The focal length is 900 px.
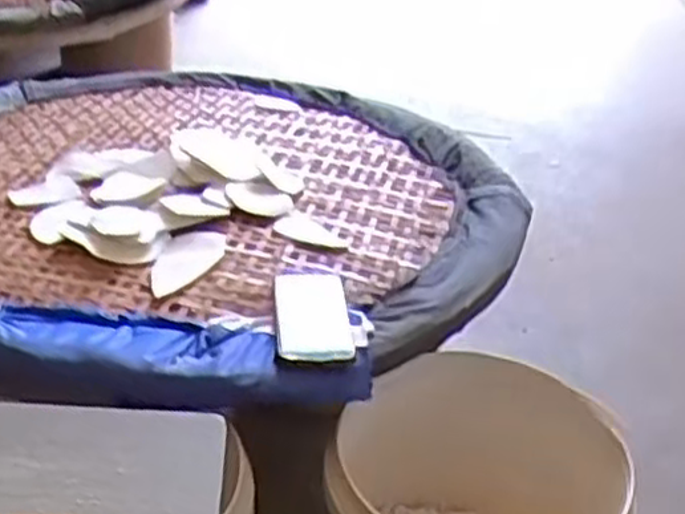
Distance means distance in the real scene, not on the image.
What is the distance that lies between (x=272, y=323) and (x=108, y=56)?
145.0 cm

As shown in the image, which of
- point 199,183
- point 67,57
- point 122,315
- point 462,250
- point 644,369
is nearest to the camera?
point 122,315

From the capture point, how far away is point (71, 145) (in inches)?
51.30

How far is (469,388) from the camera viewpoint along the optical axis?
0.984 meters

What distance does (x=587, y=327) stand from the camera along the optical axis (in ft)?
4.872

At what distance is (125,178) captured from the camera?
1.156 meters

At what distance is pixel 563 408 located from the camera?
998mm

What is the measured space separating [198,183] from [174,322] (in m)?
0.288

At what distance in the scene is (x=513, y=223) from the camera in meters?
1.120

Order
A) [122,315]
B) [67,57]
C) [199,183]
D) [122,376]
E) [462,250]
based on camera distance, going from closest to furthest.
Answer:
[122,376], [122,315], [462,250], [199,183], [67,57]

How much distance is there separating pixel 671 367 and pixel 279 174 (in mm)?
734

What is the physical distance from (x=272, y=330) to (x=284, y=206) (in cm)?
25.1

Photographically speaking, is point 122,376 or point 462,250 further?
point 462,250

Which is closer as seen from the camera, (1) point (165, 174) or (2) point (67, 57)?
(1) point (165, 174)

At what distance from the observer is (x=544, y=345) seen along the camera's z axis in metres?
1.492

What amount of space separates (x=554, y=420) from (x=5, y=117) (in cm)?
95.2

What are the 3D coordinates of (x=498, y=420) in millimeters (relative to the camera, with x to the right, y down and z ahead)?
(175, 183, 1007)

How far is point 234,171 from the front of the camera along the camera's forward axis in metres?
1.162

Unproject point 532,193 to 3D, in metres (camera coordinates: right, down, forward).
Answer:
(0.346, -0.115, 1.665)

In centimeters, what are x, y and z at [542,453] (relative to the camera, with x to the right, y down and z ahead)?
(22.7, 22.4, 102.0)

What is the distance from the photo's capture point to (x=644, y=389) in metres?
1.469

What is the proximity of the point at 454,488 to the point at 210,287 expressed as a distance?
1.205 ft
